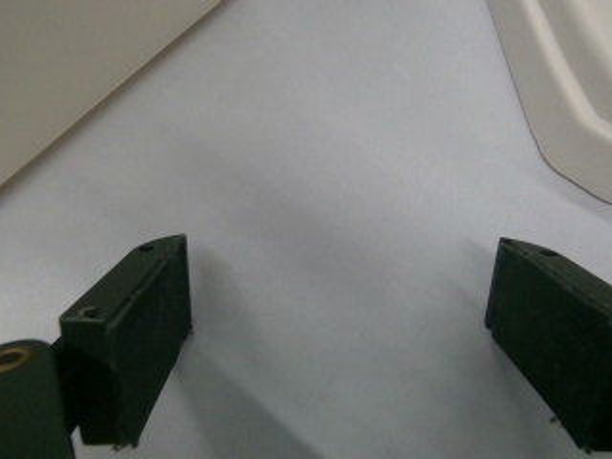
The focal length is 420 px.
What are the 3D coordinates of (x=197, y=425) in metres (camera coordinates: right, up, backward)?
(-0.022, -0.040, -0.085)

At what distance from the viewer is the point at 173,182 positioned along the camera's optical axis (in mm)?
125

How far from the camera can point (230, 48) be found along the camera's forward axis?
15.5 centimetres

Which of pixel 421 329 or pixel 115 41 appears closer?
pixel 421 329

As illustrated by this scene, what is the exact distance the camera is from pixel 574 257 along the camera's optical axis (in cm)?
11.2

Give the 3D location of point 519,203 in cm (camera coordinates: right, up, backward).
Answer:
(6.2, 0.8, -12.2)

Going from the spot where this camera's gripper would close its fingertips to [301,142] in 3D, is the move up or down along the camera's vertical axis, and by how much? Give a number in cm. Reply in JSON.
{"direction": "up", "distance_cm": 3.4}

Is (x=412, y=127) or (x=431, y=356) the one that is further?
(x=412, y=127)

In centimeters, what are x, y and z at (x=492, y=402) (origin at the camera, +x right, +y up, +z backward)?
(4.1, -3.8, -9.3)

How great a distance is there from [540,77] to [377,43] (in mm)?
57

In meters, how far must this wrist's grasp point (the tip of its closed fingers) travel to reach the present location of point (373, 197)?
0.023

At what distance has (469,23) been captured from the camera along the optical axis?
0.161 m

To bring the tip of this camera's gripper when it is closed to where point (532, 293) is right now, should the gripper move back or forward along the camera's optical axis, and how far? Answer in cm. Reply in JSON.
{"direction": "back", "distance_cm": 3.6}

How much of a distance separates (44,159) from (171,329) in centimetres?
8.8

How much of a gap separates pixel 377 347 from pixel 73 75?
4.52 inches

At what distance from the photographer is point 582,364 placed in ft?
0.216

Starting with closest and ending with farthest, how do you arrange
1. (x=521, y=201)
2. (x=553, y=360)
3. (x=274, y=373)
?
(x=553, y=360) → (x=274, y=373) → (x=521, y=201)

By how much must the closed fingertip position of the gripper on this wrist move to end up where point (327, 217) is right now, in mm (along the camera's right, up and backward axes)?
(0, 10, -7)

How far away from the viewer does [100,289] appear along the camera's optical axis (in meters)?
0.066

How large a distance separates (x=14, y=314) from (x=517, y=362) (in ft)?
0.390

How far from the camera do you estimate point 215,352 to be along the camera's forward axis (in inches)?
3.94

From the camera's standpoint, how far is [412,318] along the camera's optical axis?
10.6cm

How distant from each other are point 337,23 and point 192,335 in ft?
0.422

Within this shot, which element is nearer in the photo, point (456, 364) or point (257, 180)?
point (456, 364)

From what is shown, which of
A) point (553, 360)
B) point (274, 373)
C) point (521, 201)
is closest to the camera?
point (553, 360)

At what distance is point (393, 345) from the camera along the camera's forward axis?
0.103 meters
